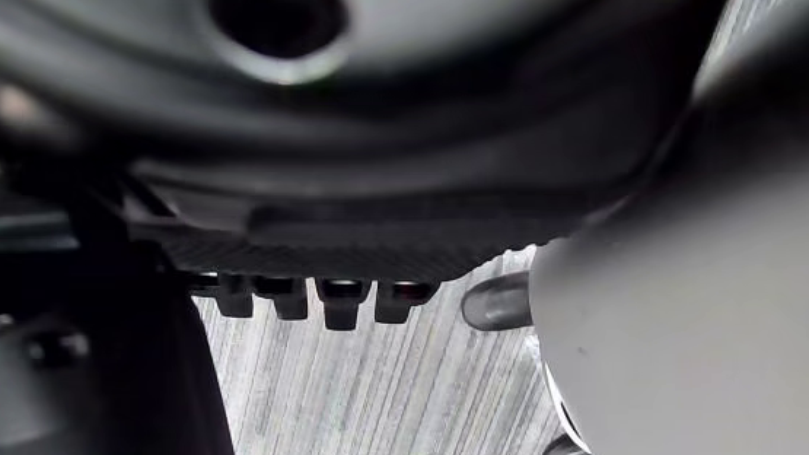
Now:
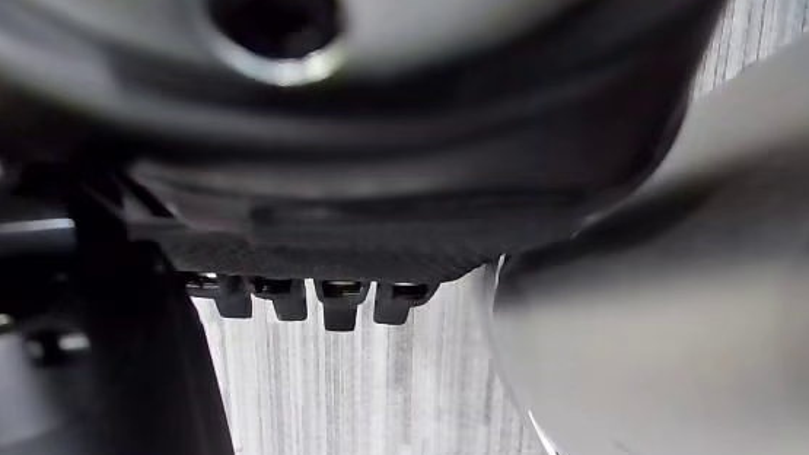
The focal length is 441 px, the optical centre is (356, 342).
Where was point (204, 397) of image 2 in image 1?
on the gripper
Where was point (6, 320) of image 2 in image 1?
on the gripper
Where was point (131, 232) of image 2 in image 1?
on the gripper
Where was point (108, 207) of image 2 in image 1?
on the gripper
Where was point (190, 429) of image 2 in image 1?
on the gripper
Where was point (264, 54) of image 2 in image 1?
on the gripper
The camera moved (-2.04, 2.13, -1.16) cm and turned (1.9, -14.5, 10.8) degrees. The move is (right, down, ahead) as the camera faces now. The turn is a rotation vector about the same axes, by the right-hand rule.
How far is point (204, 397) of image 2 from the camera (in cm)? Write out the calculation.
Match in image 1: it moves with the camera, so can't triangulate
Estimated depth ≈ 7.8 cm
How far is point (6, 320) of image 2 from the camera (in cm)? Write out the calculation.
Match in image 1: it moves with the camera, so can't triangulate
Estimated depth ≈ 5.1 cm
